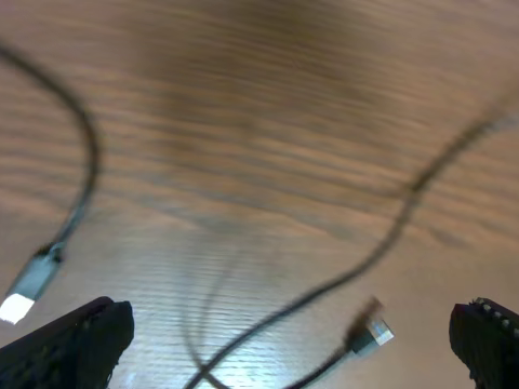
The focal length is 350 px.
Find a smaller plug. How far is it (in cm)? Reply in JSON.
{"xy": [34, 279], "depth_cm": 20.5}
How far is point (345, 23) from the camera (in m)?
0.247
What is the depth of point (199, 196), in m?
0.228
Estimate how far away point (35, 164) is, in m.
0.207
